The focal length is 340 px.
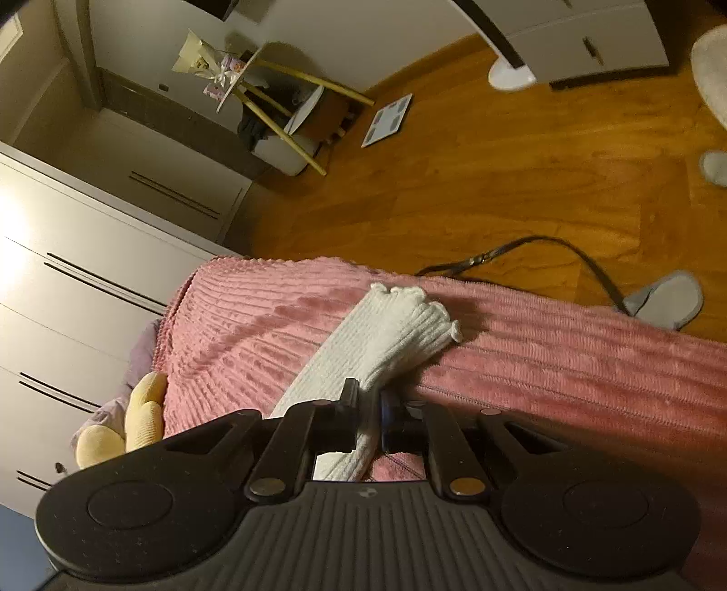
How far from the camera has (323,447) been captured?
90mm

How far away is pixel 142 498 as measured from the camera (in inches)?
1.75

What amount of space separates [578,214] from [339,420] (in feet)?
2.417

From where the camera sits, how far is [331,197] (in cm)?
153.5

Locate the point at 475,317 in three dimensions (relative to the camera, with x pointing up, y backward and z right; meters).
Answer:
(-0.004, -0.139, 0.045)

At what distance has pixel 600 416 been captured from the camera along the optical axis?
3.31 inches

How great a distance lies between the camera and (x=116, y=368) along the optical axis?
1.617 m

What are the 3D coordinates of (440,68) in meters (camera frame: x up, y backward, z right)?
(1.048, -1.190, 0.311)

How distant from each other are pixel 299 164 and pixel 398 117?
0.811m

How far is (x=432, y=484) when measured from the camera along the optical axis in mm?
60

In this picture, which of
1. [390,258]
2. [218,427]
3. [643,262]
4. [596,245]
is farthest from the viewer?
[390,258]

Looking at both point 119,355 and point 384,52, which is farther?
point 119,355

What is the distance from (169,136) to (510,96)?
3278 mm

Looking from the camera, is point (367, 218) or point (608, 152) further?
point (367, 218)

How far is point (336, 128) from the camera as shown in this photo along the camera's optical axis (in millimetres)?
1605

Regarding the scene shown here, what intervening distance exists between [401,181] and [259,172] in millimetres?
2434

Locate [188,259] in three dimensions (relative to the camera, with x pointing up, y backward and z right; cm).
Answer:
(29.1, -179.9, -107.0)

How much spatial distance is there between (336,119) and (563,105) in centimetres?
119.7

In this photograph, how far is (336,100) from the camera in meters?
1.503

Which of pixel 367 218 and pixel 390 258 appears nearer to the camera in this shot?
pixel 390 258

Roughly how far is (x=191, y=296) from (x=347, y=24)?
127.3cm

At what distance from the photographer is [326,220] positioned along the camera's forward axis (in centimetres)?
149.9

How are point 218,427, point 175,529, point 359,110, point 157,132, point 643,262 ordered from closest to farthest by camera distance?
point 175,529
point 218,427
point 643,262
point 359,110
point 157,132
